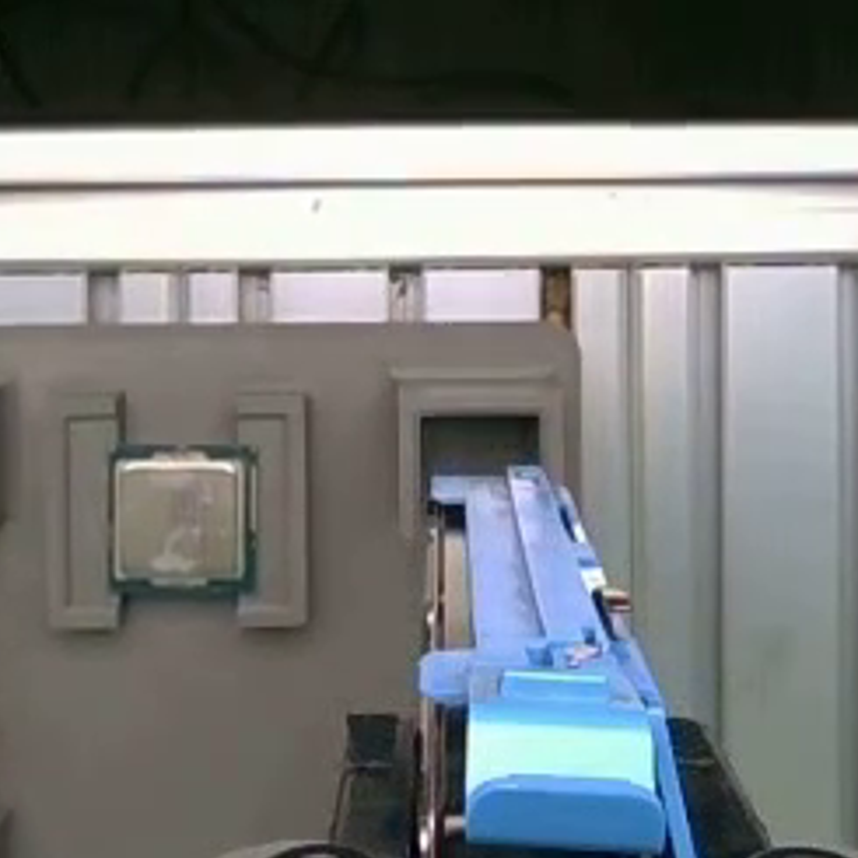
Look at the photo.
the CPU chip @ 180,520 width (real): 3.6 centimetres
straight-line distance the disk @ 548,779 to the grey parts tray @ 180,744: 25.8 centimetres
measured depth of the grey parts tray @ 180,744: 35.3 centimetres
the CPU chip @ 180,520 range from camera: 34.1 centimetres
